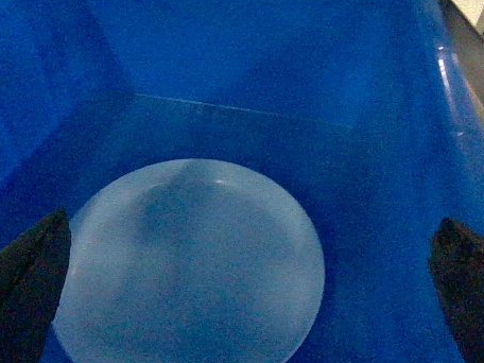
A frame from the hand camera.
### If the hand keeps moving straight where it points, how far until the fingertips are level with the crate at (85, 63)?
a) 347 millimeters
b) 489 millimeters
a) 347 millimeters

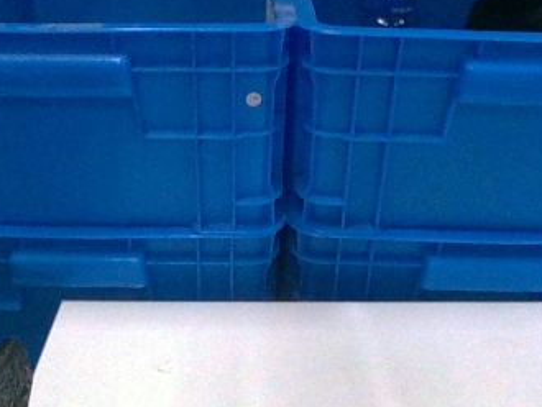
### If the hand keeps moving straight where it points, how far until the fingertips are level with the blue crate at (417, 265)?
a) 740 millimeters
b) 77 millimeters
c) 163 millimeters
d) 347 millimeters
d) 347 millimeters

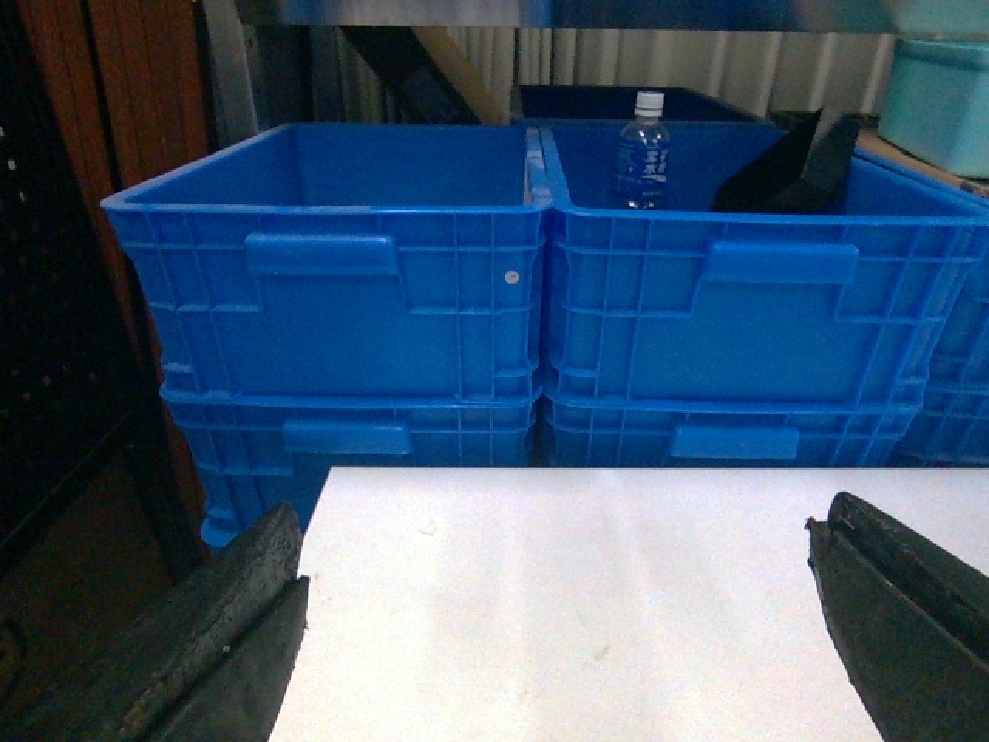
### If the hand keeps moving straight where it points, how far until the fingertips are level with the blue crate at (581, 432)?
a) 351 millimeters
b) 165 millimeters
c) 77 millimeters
a) 351 millimeters

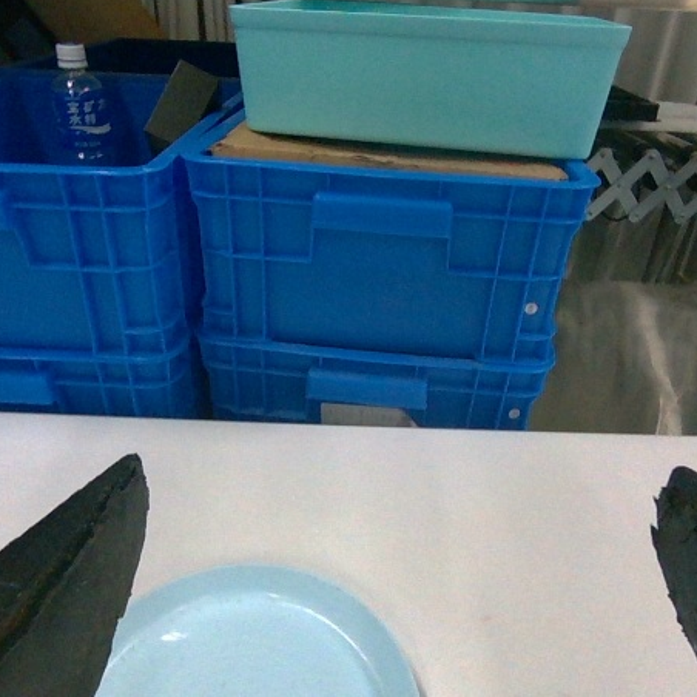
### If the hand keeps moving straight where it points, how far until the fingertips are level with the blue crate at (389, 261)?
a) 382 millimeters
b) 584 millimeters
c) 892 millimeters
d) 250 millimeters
a) 382 millimeters

